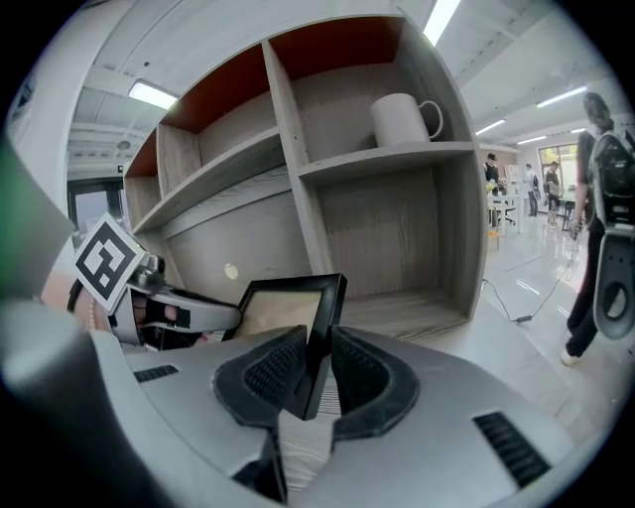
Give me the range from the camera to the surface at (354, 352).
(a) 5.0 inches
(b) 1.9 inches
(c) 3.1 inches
c
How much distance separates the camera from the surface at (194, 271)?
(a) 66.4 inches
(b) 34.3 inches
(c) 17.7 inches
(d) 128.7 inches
c
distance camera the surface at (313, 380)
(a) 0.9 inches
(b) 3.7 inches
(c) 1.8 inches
b
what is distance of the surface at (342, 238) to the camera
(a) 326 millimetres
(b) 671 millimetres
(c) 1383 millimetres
a
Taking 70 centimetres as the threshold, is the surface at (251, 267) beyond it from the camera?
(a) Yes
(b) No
b
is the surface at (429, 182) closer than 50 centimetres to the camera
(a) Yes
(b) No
a
